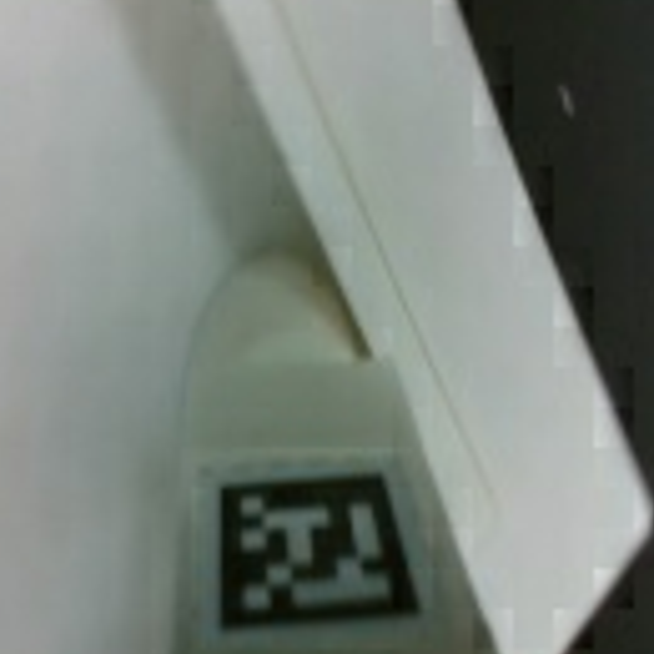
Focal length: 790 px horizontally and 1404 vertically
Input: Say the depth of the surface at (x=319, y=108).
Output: Seen from the camera, the surface at (x=319, y=108) lies at a depth of 118mm.
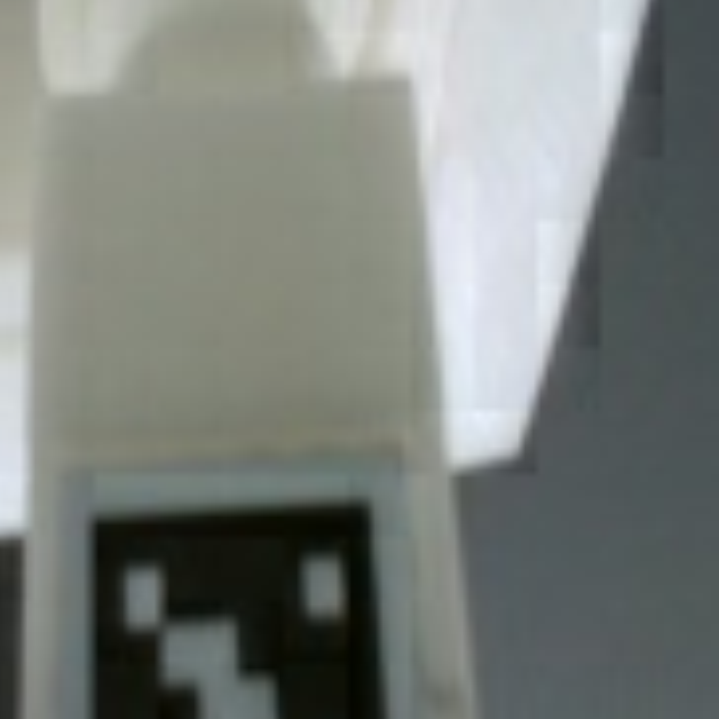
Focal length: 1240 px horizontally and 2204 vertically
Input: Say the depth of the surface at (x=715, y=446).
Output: Seen from the camera, the surface at (x=715, y=446) lies at a depth of 225mm.
